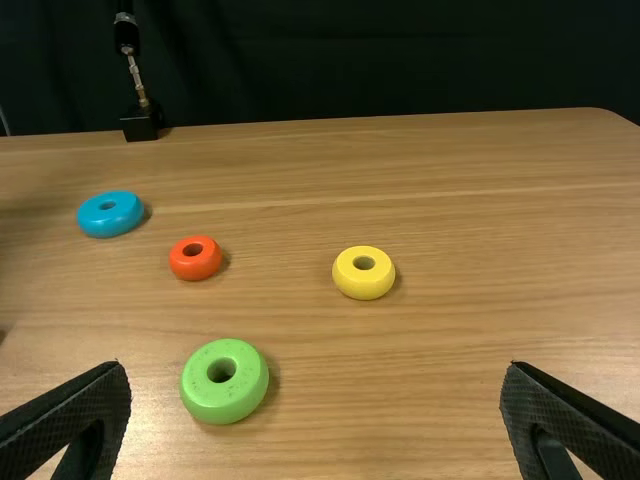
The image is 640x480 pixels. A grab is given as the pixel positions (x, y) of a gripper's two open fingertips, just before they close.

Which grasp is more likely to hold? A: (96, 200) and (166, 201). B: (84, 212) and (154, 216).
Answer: B

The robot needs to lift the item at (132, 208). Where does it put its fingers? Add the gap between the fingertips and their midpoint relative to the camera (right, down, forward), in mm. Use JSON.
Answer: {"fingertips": [[70, 234], [154, 205]], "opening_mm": 82, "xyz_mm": [-203, -23, 393]}

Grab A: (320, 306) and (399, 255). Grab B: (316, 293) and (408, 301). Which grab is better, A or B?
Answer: A

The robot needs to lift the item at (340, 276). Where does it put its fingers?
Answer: [[319, 276], [406, 282]]

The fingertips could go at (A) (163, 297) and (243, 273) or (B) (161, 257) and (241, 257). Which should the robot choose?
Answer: B

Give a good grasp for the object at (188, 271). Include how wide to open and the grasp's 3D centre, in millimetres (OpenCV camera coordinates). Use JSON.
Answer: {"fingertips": [[159, 275], [234, 253]], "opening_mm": 65, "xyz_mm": [-99, 20, 334]}

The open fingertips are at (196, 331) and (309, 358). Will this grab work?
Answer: No

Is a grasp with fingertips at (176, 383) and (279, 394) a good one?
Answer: Yes

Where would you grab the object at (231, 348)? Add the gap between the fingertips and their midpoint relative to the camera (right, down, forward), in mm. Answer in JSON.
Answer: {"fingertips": [[166, 413], [283, 364]], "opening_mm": 75, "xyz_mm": [-53, 91, 241]}

